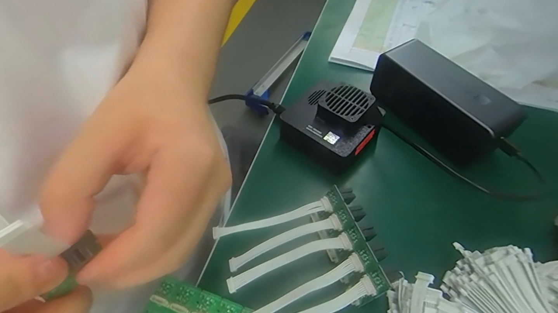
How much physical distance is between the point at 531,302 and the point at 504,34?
25.0 centimetres

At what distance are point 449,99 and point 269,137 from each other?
0.167 m

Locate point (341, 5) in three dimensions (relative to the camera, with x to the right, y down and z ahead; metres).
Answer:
(0.094, -0.227, 0.446)

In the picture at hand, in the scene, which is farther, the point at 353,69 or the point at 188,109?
the point at 353,69

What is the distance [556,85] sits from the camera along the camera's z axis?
12.01 inches

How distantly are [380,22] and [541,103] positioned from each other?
0.219 meters

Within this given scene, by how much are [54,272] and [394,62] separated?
0.972ft

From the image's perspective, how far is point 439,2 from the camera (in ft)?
1.360

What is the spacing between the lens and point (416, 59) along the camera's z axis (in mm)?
280

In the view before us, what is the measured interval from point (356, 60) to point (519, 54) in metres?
0.161

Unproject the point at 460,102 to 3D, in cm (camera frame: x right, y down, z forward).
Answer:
(14.9, -4.5, 24.5)

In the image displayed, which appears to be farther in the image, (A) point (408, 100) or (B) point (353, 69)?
(B) point (353, 69)

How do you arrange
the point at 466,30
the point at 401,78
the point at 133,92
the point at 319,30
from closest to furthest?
the point at 133,92 → the point at 401,78 → the point at 466,30 → the point at 319,30

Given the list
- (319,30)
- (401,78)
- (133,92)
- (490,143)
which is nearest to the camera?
(133,92)

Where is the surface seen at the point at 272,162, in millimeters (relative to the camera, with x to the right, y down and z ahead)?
(-7, 7, 301)

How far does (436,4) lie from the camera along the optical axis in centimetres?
41.5

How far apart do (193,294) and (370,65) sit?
0.296 metres

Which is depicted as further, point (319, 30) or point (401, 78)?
point (319, 30)

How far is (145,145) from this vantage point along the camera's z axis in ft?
0.479

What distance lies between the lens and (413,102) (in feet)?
0.940

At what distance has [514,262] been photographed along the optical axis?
0.567 ft

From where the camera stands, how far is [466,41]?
0.341 m

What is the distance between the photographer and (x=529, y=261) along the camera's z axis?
0.588ft
